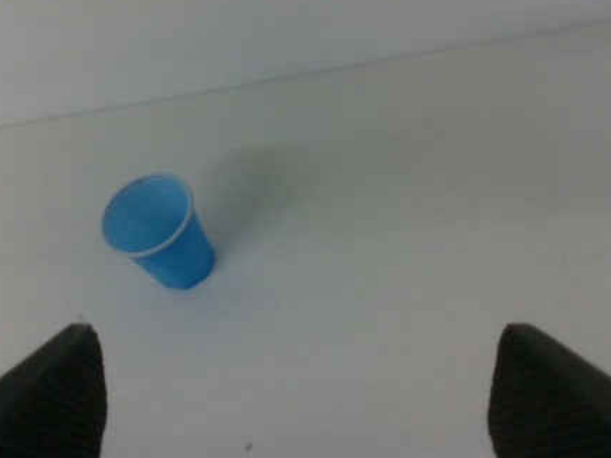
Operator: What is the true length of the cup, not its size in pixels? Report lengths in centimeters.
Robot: 8.7 centimetres.
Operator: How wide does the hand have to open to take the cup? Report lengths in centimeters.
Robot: 6.1 centimetres.
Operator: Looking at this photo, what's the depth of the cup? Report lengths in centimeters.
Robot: 49.0 centimetres.
